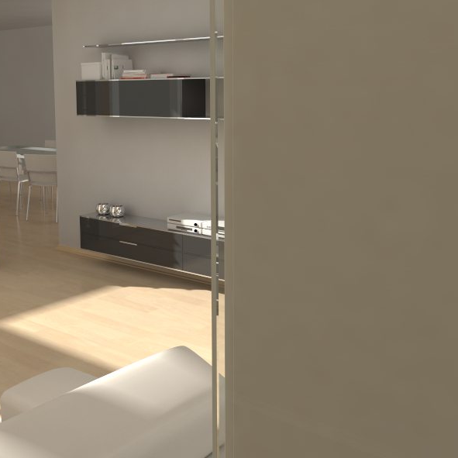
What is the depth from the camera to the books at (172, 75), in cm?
546.7
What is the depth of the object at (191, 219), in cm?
546.4
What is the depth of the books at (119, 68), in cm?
585.9
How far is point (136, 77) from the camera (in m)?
5.66
